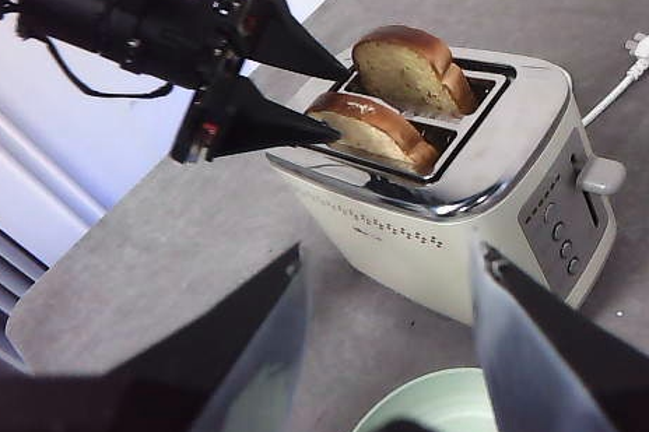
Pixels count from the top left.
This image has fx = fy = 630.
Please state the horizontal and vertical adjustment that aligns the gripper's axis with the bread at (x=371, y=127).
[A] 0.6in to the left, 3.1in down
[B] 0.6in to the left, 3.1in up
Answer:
[A] 0.6in to the left, 3.1in down
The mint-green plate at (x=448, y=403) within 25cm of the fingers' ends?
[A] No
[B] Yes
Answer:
[A] No
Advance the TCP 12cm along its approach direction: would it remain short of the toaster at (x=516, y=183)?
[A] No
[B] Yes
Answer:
[B] Yes
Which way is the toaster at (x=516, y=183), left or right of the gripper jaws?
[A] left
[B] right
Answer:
[B] right
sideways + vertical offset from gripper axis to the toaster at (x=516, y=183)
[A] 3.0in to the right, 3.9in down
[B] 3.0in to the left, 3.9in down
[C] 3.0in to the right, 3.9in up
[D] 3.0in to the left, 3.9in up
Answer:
[A] 3.0in to the right, 3.9in down
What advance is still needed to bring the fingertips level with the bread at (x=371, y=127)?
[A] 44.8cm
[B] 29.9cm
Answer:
[B] 29.9cm
